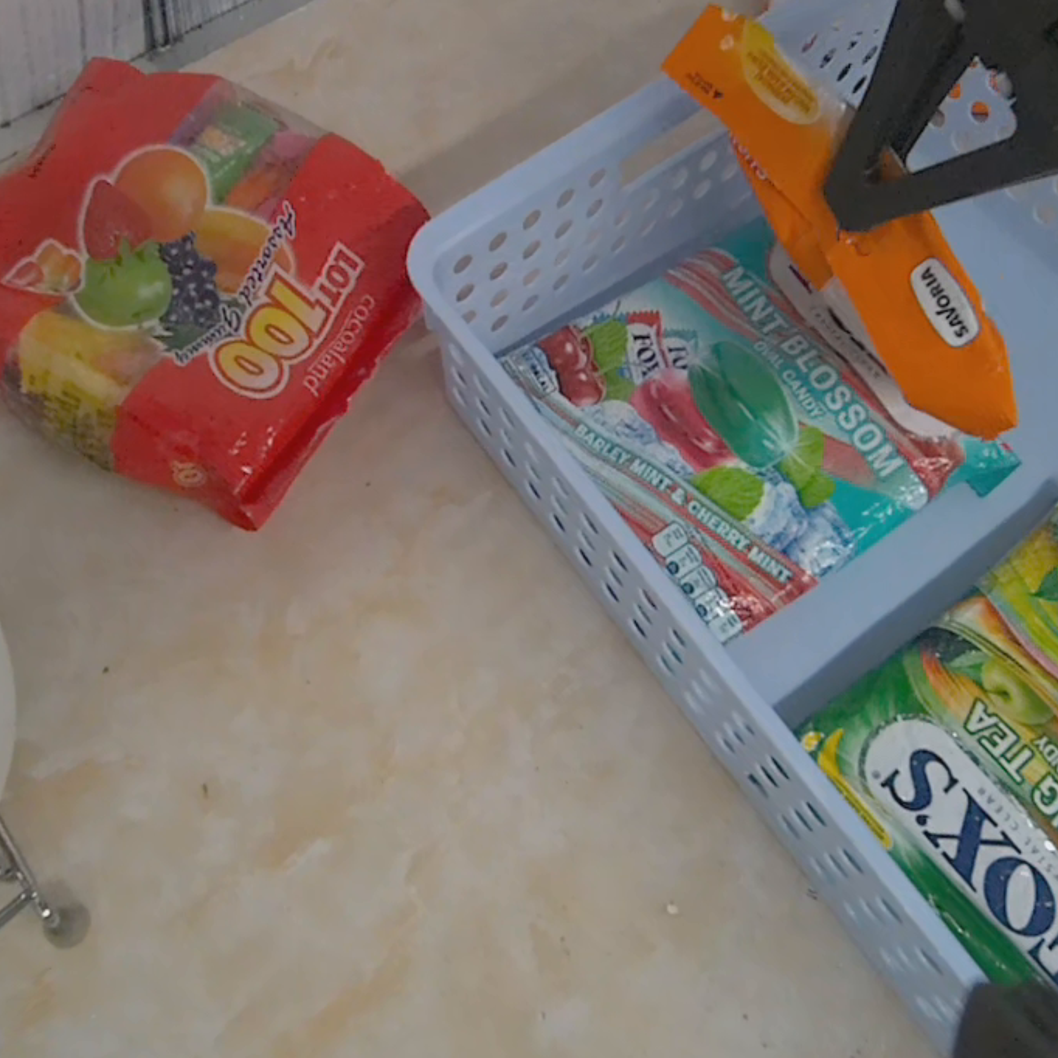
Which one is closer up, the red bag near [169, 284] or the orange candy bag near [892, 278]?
The orange candy bag
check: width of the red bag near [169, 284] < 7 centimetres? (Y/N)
N
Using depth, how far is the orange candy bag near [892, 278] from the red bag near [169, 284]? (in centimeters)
23.6 centimetres
